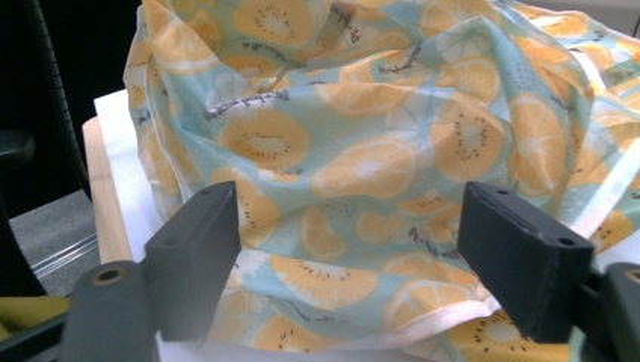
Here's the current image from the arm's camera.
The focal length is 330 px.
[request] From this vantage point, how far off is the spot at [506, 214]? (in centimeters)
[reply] 7.9cm
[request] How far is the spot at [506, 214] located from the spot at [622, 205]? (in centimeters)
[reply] 13.2cm
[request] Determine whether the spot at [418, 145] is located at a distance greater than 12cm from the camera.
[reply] Yes
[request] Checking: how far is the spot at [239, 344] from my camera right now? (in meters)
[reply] 0.163m
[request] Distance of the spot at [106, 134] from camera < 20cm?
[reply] No
